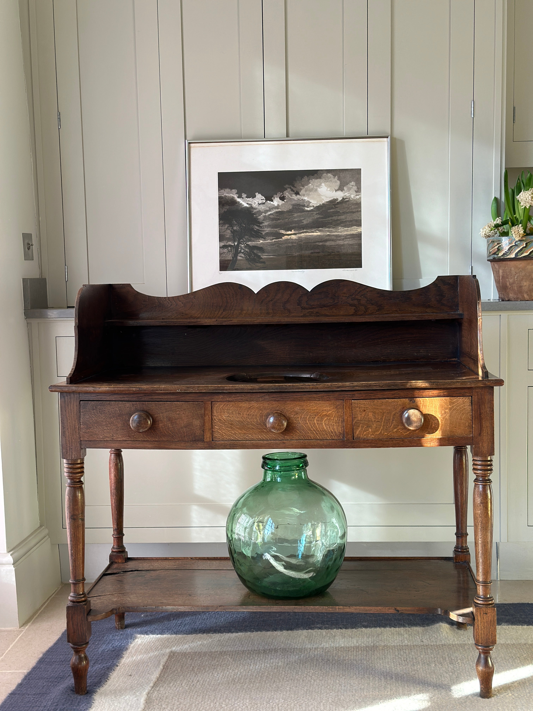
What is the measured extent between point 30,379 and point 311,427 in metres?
1.33

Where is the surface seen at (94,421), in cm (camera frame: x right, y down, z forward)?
(-50, 19, 178)

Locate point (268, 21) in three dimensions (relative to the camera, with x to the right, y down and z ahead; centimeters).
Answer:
(1, -135, 250)

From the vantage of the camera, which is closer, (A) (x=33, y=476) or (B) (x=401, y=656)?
(B) (x=401, y=656)

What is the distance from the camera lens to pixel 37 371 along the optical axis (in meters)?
2.52

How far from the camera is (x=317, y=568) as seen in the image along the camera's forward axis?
74.4 inches

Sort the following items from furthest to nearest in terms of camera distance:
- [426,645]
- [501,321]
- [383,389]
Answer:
[501,321] → [426,645] → [383,389]

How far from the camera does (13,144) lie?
2.39 m

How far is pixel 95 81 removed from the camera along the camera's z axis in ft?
8.39

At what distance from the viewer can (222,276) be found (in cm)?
256

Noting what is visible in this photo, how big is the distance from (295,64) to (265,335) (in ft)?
3.78

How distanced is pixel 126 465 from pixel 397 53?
201cm

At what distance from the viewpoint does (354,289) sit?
216 cm

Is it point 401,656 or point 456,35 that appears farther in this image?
point 456,35

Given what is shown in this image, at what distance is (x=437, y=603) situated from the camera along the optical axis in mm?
1858

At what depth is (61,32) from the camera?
254 cm

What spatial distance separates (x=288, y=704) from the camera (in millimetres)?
1731

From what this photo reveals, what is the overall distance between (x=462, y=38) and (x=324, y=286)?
4.00ft

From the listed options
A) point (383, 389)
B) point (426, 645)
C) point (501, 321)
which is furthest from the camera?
point (501, 321)

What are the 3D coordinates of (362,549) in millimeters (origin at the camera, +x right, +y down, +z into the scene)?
(398, 801, 2553)

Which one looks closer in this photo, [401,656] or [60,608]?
[401,656]

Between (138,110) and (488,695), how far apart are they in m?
2.44

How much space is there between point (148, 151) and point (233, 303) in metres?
0.87
